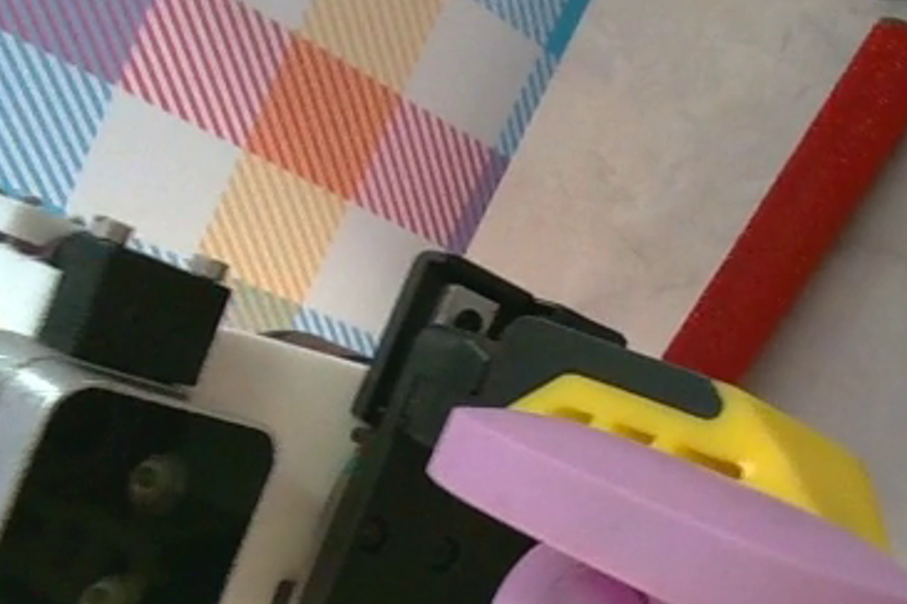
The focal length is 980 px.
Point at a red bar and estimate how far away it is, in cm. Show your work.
Pixel: (890, 83)
Edges: (774, 182), (845, 228)
Size in the image = sqrt((845 - 774)^2 + (228 - 182)^2) = 85 px
True size: about 3.9 cm
Depth = focal length * true size / size in the image = 980 * 3.9 / 85 = 45.0 cm
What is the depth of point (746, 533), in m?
0.092
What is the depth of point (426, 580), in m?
0.173
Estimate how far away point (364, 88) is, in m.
0.710
